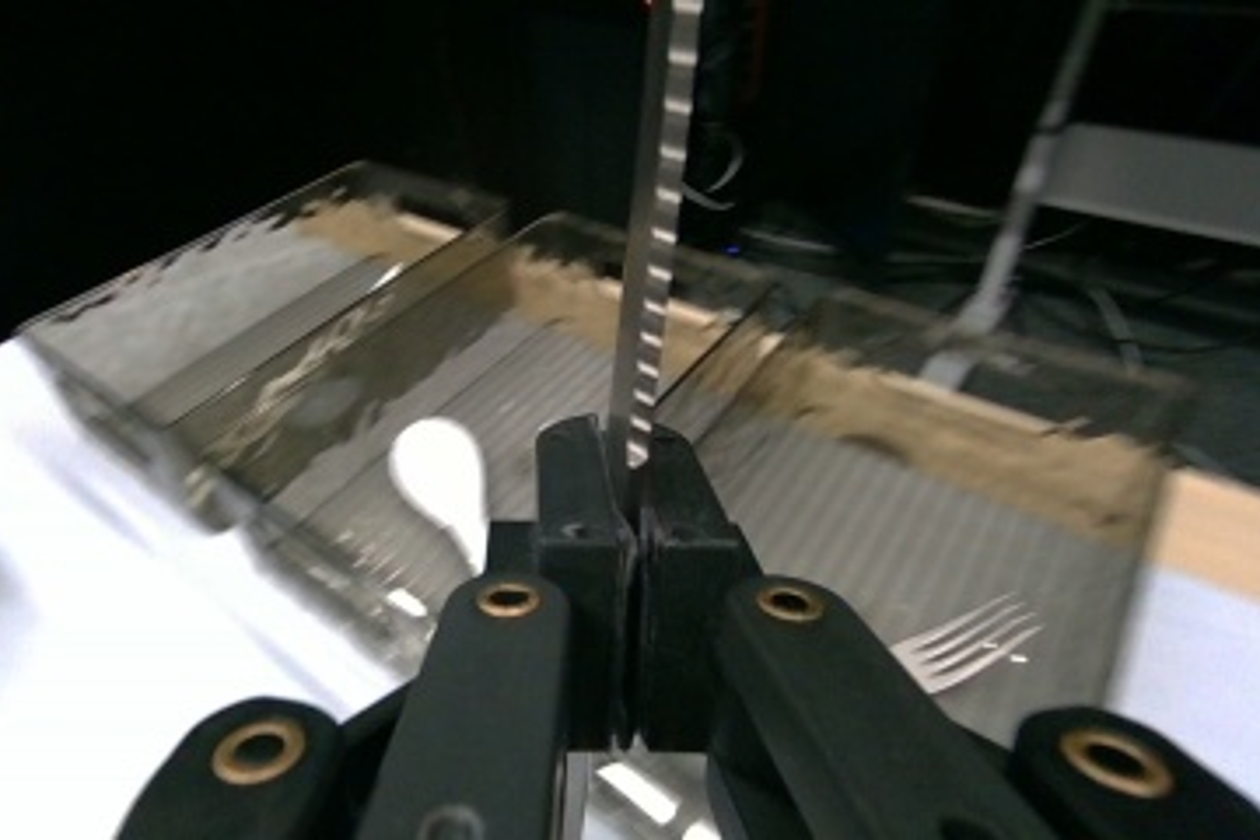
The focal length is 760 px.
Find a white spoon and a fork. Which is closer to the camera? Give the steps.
White spoon: at (432, 453), depth ≈ 40.1 cm
Fork: at (957, 649), depth ≈ 31.5 cm
Comparison: 31.5 < 40.1
Closer to the camera: fork
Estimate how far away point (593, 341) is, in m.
0.495
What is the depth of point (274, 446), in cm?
40.2
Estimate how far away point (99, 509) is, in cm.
42.4
